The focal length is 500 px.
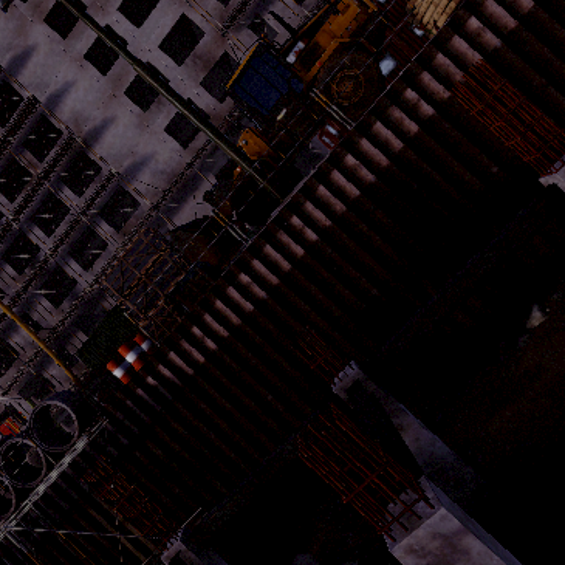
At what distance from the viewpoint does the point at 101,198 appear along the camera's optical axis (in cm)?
3697

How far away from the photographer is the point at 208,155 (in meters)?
36.8

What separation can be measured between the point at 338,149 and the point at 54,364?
3306cm

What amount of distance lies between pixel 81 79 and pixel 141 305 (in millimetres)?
29071

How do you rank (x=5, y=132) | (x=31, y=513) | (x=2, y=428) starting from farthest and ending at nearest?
(x=2, y=428), (x=5, y=132), (x=31, y=513)

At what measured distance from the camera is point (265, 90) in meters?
36.6

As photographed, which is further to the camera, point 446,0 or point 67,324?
point 67,324

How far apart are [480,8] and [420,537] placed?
12.9 m

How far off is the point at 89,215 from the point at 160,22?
47.8 feet

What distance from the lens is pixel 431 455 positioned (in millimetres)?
9294

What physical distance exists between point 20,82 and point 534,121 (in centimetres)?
3843

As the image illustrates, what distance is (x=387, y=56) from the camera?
2875cm

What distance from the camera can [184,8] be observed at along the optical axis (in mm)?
36260

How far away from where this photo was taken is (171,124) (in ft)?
127

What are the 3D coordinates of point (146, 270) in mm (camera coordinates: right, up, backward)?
(-4126, 347, -14439)

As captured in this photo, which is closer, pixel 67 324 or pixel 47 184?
pixel 47 184

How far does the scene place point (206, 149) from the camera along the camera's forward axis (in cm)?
3658

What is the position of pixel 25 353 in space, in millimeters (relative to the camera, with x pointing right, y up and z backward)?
(-21260, -5846, -37656)

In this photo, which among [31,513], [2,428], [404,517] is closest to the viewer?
[404,517]

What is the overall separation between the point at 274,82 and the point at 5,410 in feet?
117

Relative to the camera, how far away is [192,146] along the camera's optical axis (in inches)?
1449

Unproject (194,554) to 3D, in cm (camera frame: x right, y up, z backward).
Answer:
(-180, -555, -942)

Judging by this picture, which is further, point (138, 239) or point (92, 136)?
point (92, 136)
